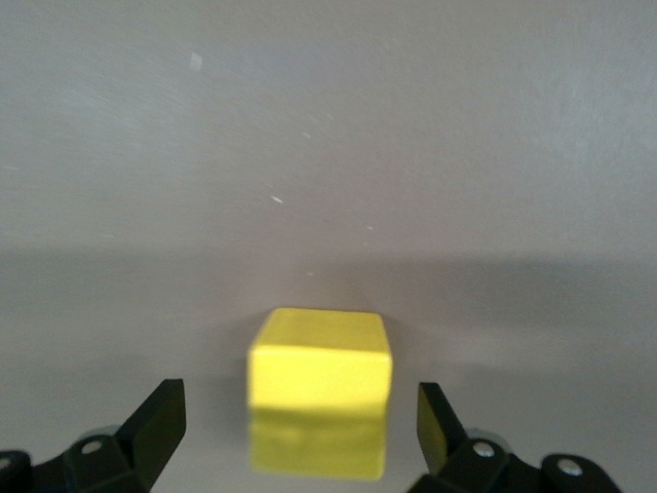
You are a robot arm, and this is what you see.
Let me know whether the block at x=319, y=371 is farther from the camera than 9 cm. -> Yes
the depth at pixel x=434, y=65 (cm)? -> 16.4 cm
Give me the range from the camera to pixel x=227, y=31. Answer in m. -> 0.165 m
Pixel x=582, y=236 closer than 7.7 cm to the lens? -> No
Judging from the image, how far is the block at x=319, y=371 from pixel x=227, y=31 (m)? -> 0.142 m
